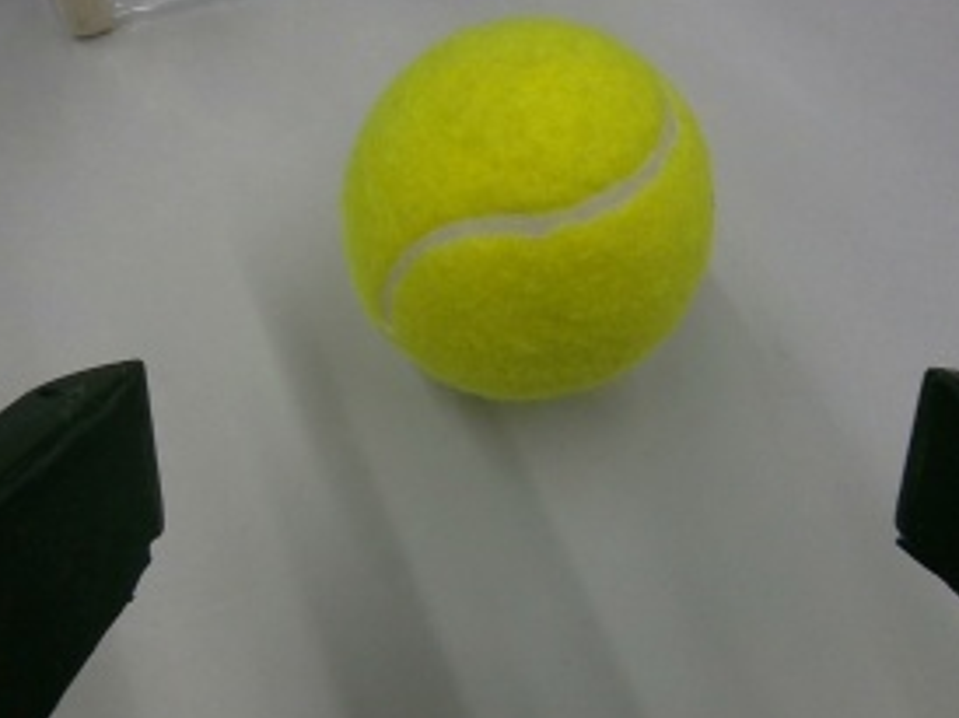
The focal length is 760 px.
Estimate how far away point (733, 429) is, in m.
0.16
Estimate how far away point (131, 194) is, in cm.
17.2
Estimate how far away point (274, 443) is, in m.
0.15
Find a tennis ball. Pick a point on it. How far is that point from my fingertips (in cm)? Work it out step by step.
Where the fingertips would meet: pixel (520, 387), depth ≈ 11.2 cm
Tennis ball: pixel (530, 201), depth ≈ 10.8 cm
Ahead = object depth − fingertip depth = 10.8 − 11.2 = -0.4 cm
Right of the fingertips ≈ 0.1 cm
Down from the fingertips ≈ -2.7 cm
Straight-line distance = √(ahead² + right² + down²) = √((-0.4)² + 0.1² + (-2.7)²) = 2.7 cm
